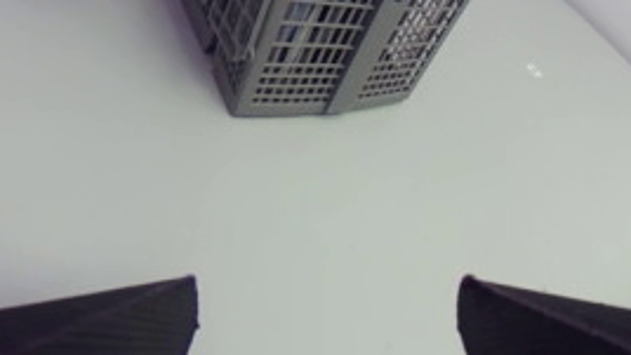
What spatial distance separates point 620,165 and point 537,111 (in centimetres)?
10.5

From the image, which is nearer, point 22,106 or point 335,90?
point 22,106

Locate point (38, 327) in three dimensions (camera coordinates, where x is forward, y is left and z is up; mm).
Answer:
(63, 37, -21)

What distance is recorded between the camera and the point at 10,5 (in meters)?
0.329

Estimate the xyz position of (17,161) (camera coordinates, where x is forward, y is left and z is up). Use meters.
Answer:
(0.259, 0.162, 0.007)

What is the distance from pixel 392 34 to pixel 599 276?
0.235 metres

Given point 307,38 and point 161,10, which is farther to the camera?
point 161,10

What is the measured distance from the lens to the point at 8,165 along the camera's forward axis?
25.5cm

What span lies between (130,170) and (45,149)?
51 mm

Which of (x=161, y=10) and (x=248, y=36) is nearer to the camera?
(x=248, y=36)

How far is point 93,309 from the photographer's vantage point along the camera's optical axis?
76 millimetres

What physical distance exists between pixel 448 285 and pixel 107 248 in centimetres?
19.2

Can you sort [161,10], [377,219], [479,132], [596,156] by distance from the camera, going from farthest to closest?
[596,156]
[479,132]
[161,10]
[377,219]

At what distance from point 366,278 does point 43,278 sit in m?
0.169

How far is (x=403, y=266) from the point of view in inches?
12.02

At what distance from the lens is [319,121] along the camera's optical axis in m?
0.359

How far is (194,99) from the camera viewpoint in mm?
333

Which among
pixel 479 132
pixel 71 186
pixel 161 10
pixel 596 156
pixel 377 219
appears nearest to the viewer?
pixel 71 186

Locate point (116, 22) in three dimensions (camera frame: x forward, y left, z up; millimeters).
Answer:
(354, 143, 110)

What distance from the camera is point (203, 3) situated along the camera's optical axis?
1.065ft

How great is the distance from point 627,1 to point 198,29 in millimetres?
628

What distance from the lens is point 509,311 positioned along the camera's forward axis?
8.3 cm

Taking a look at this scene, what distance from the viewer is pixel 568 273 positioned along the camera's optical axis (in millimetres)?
348
